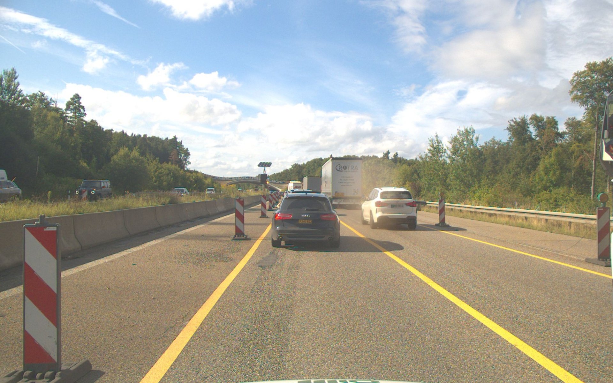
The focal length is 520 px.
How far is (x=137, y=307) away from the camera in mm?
6732

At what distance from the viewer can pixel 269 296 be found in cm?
754

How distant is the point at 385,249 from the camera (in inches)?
543

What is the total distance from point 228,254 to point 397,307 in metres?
6.14

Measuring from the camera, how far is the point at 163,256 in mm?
11829

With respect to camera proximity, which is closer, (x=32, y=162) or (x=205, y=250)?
(x=205, y=250)

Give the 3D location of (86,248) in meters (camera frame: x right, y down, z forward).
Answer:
(-5.59, 1.43, 12.82)

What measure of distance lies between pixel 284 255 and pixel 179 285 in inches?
169

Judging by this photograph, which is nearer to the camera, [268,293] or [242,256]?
[268,293]

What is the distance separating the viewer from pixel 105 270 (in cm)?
964

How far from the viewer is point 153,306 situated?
6.74 m

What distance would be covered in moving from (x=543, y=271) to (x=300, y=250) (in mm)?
5805

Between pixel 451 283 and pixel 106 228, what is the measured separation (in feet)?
33.0

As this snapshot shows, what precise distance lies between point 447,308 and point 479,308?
0.40 m

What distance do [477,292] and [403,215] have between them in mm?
12611

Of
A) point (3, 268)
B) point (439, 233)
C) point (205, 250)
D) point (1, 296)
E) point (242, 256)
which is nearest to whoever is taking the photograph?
point (1, 296)

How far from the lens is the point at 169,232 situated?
60.1 ft

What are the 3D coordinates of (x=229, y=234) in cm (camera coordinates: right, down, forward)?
(-283, 152, 1785)

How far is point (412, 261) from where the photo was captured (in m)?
11.3

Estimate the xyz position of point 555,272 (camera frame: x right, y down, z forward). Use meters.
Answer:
(4.72, 1.54, 9.97)

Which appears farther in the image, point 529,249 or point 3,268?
point 529,249

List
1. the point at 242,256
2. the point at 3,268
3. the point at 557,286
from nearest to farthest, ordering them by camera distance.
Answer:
the point at 557,286
the point at 3,268
the point at 242,256

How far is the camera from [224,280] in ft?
28.7
